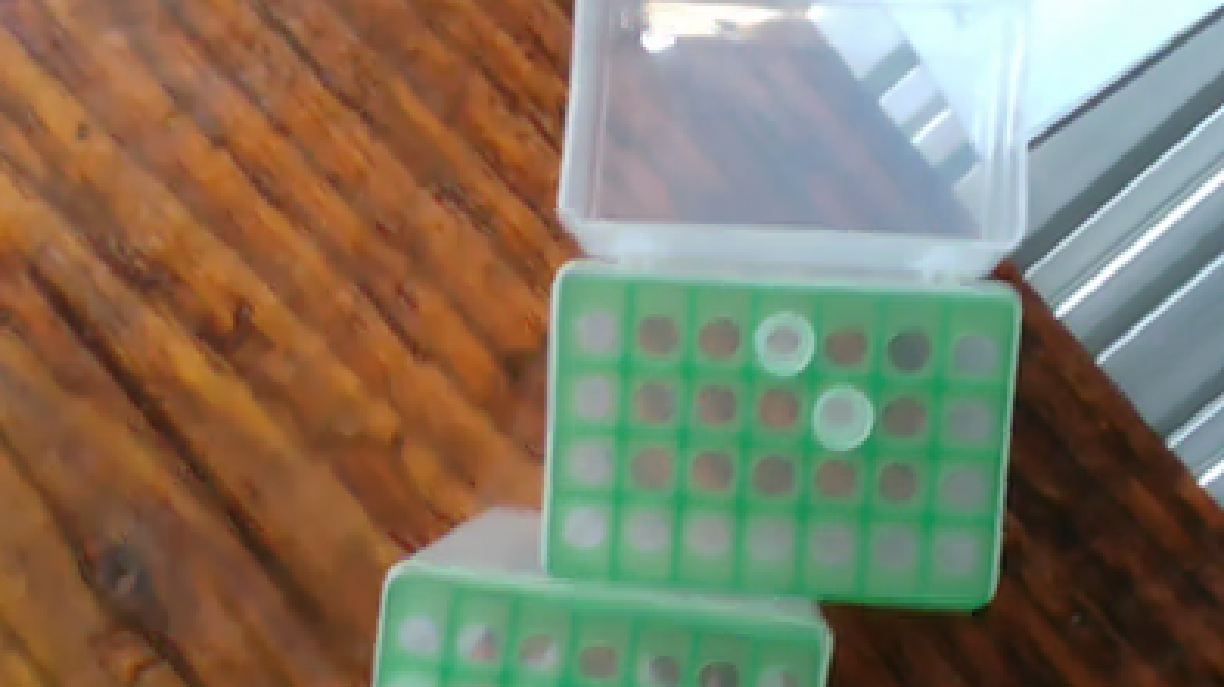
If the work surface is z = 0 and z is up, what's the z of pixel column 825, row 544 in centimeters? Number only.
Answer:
13.5
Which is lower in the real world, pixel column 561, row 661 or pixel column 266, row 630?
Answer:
pixel column 266, row 630
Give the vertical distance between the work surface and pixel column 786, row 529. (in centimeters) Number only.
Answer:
13.5
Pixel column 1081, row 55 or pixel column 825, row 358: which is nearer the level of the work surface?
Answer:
pixel column 1081, row 55
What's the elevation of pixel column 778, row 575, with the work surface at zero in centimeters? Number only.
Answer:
13.6
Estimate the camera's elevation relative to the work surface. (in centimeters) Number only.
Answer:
51.1
